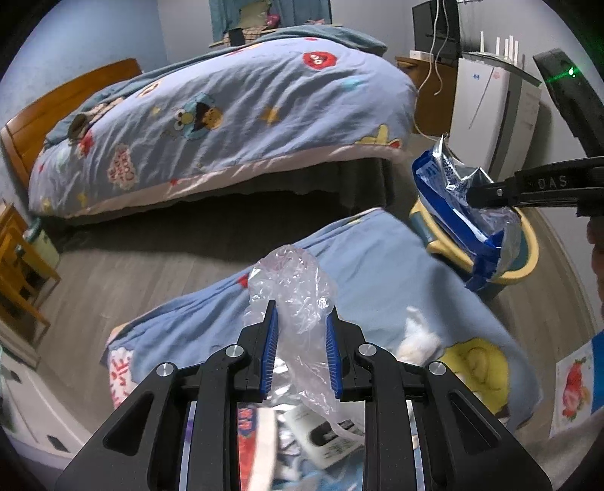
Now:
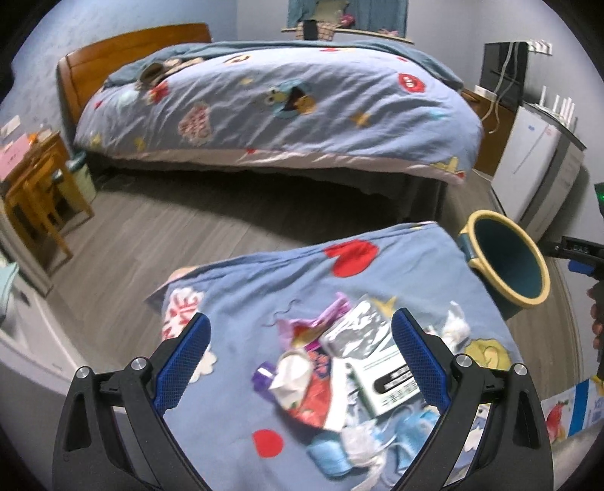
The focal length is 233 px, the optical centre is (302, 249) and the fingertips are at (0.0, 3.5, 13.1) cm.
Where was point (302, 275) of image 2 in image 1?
[219, 315]
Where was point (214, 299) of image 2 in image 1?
[140, 357]
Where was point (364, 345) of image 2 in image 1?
[294, 389]
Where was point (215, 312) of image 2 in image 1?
[143, 371]
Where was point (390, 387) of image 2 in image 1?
[331, 437]
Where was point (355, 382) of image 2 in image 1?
[290, 432]
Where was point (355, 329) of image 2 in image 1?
[280, 372]
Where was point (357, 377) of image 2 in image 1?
[290, 428]
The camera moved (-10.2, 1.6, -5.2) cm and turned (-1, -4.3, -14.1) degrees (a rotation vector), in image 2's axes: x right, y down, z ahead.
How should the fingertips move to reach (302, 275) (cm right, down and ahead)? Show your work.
Same point in image 1: (219, 315)
Lens distortion: too large to triangulate
Depth by eye ≈ 33.7 cm
Right of the camera = (x - centre x) · depth / focal length = (302 - 302) · 33.7 / 233 = 0.0 cm
Down from the camera = (y - centre y) · depth / focal length = (275 - 249) · 33.7 / 233 = 3.8 cm
Offset = (right, down, depth) - fingertips = (0.0, 3.8, 33.7) - (0.0, 3.5, 13.1) = (0.0, 0.3, 20.6) cm
Would the fingertips close on that exact spot? no
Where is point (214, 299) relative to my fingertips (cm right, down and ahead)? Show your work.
Same point in image 1: (140, 357)
Lens distortion: too large to triangulate
Depth by eye ≈ 29.9 cm
Right of the camera ≈ -12.1 cm
Down from the camera ≈ 6.8 cm
Offset = (right, down, depth) - fingertips = (-12.1, 6.8, 29.9) - (0.0, 3.5, 13.1) = (-12.1, 3.3, 16.8) cm
Would the fingertips close on that exact spot? no
